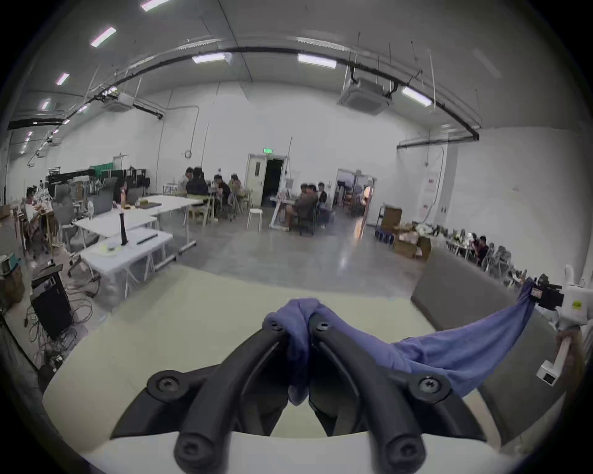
Q: What's the depth of the spot at (371, 305) in this frame? Give it in feet. No need to be exact. Tell me briefly.
A: Approximately 4 feet.
Q: Estimate depth: the spot at (267, 180). Give it in feet. No need to be exact. Answer in a sentence.
A: The depth is 21 feet.
Q: At what distance from the camera does the spot at (264, 150) appear? Give it in feet. No need to be exact. Tell me briefly.
A: Close to 20 feet.
Q: does the spot at (270, 259) sit closer to the lens than the spot at (347, 139) does
A: Yes.
Q: How far is the spot at (267, 180) away from the spot at (337, 171)? Give it in feet. No need to be exact. Tell me briefly.
A: Around 9 feet.
Q: Determine whether the spot at (337, 171) is located at a distance greater than 11 feet from the camera.
A: Yes.
Q: Tell me the distance between the spot at (264, 150) and the spot at (270, 259). Give it in feet. No need to be exact. Tell me briefly.
A: Around 16 feet.
Q: How far off is the spot at (278, 275) from the spot at (371, 305)? Give it in feet. No need to be exact. Answer in a sentence.
A: That's roughly 5 feet.
